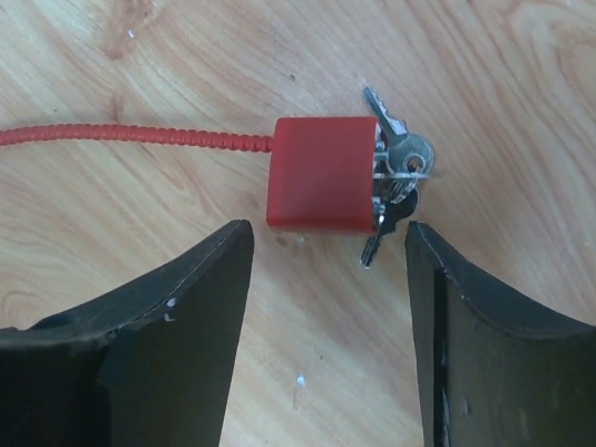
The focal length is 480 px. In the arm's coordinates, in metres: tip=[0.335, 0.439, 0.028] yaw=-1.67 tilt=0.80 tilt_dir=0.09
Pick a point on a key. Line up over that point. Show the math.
Key: pixel (400, 210)
Going straight down, the gripper lands at: (322, 234)
Offset right in the image ≈ 0.023 m
Offset up in the image ≈ 0.007 m
Image right, in the arm's axes = (cos(yaw), sin(yaw)) = (cos(-1.67), sin(-1.67)) = (-0.099, -0.995)
Image up, in the arm's axes = (-sin(yaw), cos(yaw)) = (0.995, -0.099)
Move = offset right × image right + offset up × image up = 0.023 × (-0.099, -0.995) + 0.007 × (0.995, -0.099) = (0.005, -0.024) m
Goal = tip + move = (0.335, 0.439) + (0.005, -0.024) = (0.340, 0.415) m
Distance to move = √(0.005² + (-0.024)²) = 0.025 m
Lined up before the move (within 0.02 m)? 0.025 ≥ 0.02, so no
